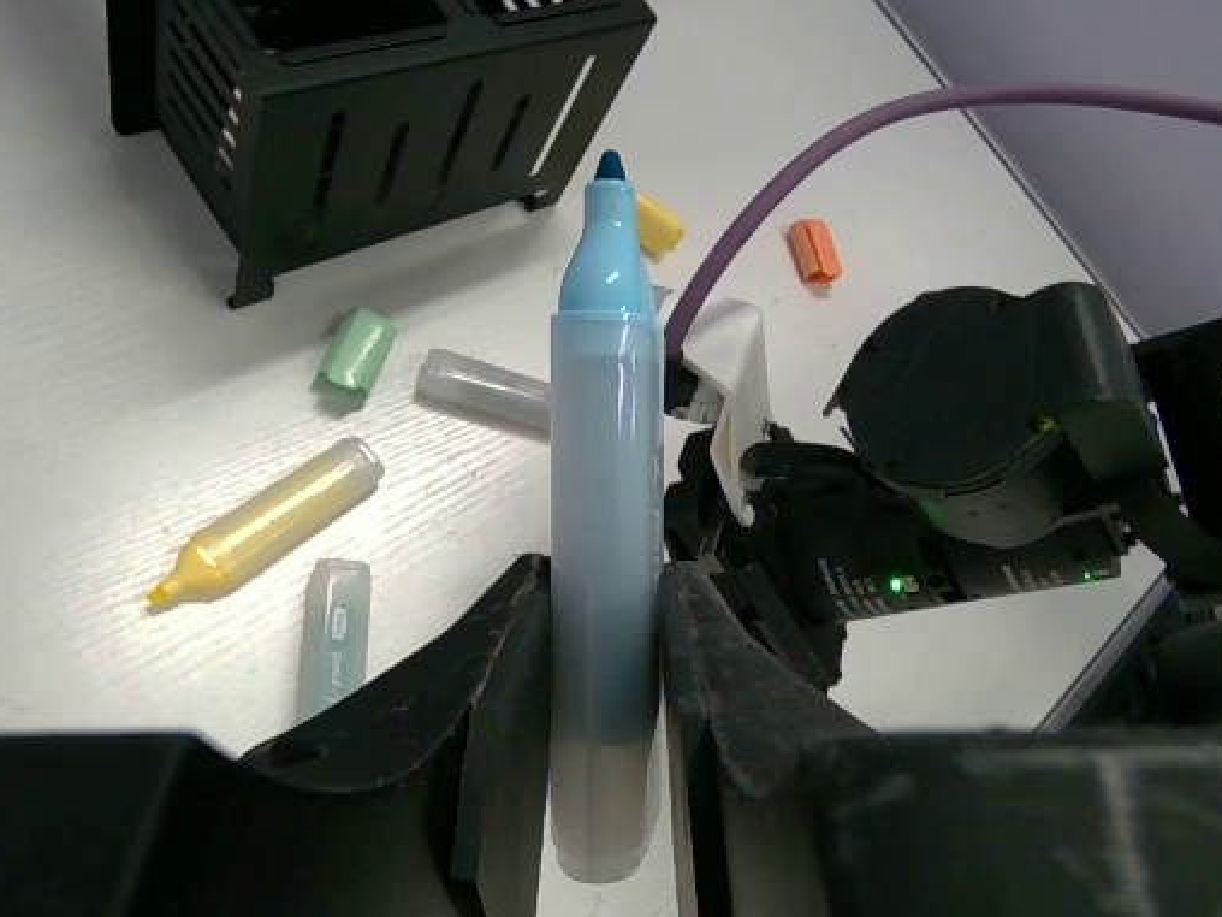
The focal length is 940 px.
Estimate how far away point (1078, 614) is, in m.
0.562
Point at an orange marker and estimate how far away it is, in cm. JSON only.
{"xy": [814, 249], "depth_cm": 57.1}
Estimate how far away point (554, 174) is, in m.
0.481
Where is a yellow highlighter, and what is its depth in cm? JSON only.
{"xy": [316, 494], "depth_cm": 37.8}
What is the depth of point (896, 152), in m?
0.678
